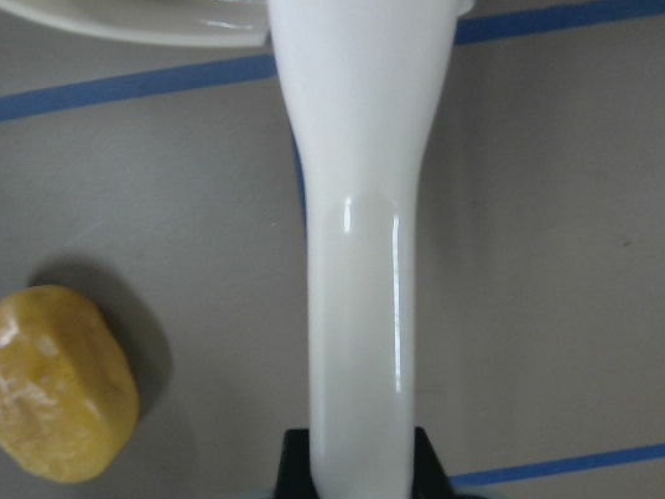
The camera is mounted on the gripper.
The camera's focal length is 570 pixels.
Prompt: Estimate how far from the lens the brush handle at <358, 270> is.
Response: 127 millimeters

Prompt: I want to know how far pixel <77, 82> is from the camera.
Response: 245 millimeters

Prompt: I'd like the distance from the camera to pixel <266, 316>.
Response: 288 millimeters

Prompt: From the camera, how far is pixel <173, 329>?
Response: 285 millimeters

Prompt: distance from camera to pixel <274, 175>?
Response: 266 millimeters

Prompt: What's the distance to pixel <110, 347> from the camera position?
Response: 272 millimeters

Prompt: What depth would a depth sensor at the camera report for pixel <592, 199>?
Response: 286 millimeters

